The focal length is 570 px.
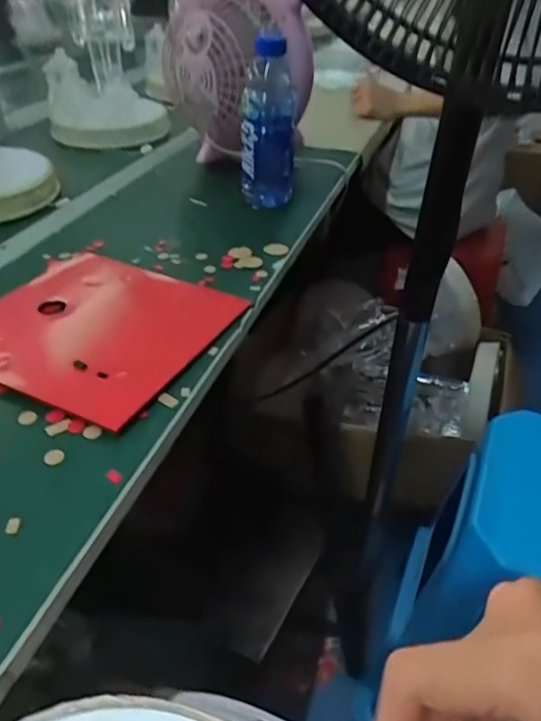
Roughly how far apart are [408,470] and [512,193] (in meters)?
0.860

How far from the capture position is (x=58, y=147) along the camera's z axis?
1.039m

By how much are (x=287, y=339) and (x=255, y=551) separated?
40.0cm

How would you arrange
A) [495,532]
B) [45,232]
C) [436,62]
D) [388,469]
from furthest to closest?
[388,469], [45,232], [495,532], [436,62]

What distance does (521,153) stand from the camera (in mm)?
1772

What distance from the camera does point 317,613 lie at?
1.023 m

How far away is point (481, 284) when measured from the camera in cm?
157.1

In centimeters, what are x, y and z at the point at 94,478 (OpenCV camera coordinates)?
(-12.6, 8.4, 40.7)

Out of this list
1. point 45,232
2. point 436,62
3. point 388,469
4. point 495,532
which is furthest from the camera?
point 388,469

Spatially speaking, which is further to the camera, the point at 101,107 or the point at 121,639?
the point at 101,107

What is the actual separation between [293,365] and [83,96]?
648 mm

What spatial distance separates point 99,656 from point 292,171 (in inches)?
29.64

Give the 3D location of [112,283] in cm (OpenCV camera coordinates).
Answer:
(-17.2, -8.4, 62.3)

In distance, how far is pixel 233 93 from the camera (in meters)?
0.841

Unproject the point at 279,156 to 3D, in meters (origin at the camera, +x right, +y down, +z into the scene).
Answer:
(0.013, -0.279, 0.779)

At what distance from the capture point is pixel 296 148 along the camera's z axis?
0.836 metres

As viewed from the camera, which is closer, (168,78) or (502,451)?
(502,451)

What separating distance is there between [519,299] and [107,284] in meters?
1.432

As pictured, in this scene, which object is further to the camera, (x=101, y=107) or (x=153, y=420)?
(x=101, y=107)

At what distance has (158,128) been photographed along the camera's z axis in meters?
1.095

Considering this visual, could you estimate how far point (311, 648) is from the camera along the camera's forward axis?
103.3 cm

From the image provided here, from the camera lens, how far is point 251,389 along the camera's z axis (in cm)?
107.8

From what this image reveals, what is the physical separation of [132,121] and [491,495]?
0.917m
